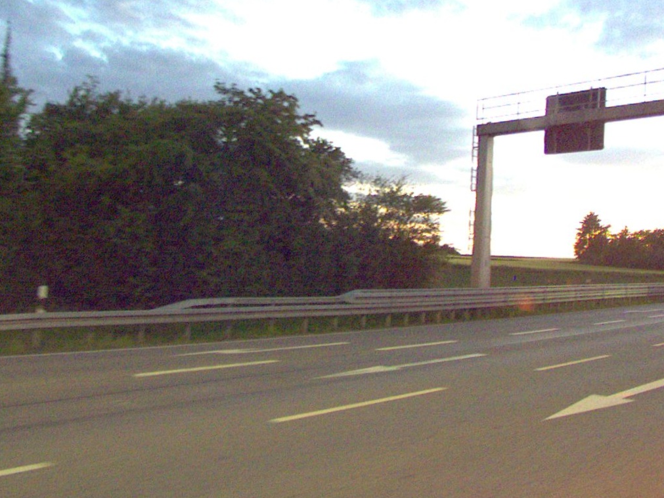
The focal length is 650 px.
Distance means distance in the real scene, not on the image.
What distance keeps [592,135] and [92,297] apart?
757 inches

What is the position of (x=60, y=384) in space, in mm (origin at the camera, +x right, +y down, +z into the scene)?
(-3674, 1752, 8397)

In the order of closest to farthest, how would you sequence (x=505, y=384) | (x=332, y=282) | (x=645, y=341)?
(x=505, y=384) < (x=645, y=341) < (x=332, y=282)

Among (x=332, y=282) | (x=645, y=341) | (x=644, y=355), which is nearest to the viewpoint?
(x=644, y=355)

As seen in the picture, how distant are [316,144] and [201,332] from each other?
11.5 meters

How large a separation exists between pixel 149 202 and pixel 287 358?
9.45 m

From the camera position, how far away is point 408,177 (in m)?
27.3

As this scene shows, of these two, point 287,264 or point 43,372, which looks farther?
point 287,264

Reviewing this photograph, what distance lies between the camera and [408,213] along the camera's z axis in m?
28.0

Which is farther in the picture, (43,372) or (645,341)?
(645,341)

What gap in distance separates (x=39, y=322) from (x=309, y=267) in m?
12.2

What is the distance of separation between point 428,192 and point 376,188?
3836mm

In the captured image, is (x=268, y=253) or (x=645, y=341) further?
(x=268, y=253)

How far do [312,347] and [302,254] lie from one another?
394 inches

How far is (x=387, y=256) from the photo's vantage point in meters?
26.9

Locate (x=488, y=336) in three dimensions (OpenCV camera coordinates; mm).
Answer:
(3904, 2133, 17028)

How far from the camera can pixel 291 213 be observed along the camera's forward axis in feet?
76.9

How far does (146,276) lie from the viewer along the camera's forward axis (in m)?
20.4

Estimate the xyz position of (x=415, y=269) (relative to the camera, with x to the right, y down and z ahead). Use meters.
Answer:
(3.44, 0.85, 28.05)

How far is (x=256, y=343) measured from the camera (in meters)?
14.5

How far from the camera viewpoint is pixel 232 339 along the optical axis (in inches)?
638

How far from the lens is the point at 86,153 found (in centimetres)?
1966

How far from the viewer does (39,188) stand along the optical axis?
729 inches
